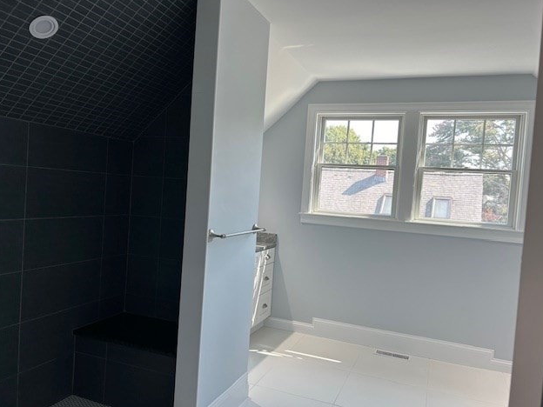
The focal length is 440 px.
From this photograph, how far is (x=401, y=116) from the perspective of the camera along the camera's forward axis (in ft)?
11.7

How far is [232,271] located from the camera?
2.37 m

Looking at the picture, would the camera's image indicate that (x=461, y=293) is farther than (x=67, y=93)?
Yes

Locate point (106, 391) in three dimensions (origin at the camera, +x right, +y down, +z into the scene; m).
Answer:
(-0.90, 1.03, 2.39)

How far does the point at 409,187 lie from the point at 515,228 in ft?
2.68

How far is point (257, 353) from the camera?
3320 millimetres

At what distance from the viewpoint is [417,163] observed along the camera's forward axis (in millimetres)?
3504

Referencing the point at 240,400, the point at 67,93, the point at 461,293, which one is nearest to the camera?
the point at 67,93

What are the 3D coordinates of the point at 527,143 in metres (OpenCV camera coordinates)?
(1.89, -0.45, 3.22)

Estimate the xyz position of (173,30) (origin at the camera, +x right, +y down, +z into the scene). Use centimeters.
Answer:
(-47, -83, 211)

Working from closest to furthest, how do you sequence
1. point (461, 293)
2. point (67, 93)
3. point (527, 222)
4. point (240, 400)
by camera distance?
point (527, 222)
point (67, 93)
point (240, 400)
point (461, 293)

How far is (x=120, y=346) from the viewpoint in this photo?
235 centimetres

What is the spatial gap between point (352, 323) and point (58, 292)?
233 centimetres

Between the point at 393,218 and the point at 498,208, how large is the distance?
78 centimetres

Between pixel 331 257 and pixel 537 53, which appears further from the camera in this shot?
pixel 331 257

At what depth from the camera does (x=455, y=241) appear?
3.39 m

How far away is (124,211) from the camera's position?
279cm

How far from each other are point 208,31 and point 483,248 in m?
2.56

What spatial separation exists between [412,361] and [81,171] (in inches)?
107

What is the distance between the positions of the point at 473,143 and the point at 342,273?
1.48m

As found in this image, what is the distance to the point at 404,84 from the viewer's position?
353 cm

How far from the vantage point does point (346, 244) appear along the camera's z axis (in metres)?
3.70

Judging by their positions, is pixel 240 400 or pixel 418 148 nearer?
pixel 240 400
